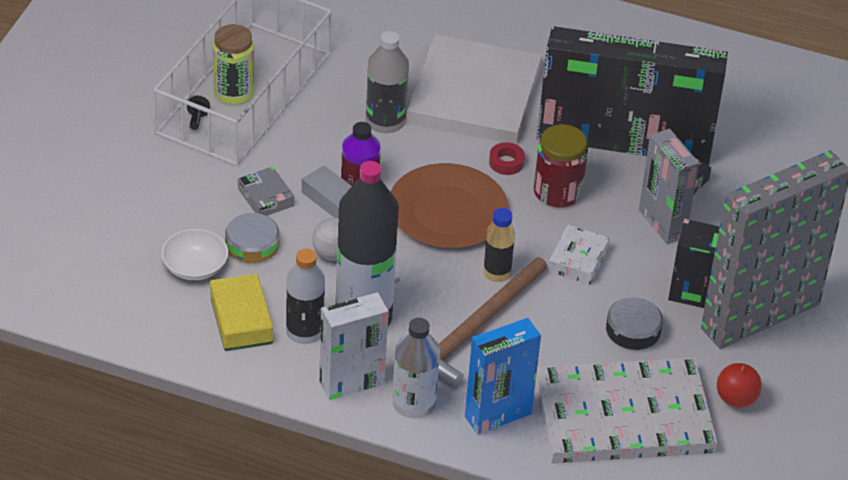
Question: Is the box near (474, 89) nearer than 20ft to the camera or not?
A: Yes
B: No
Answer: A: Yes

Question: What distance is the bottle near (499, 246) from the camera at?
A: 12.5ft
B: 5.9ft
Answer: A: 12.5ft

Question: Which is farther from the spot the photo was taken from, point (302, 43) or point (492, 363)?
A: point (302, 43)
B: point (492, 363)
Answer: A: point (302, 43)

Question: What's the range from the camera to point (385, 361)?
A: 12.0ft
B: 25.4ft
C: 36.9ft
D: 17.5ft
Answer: A: 12.0ft

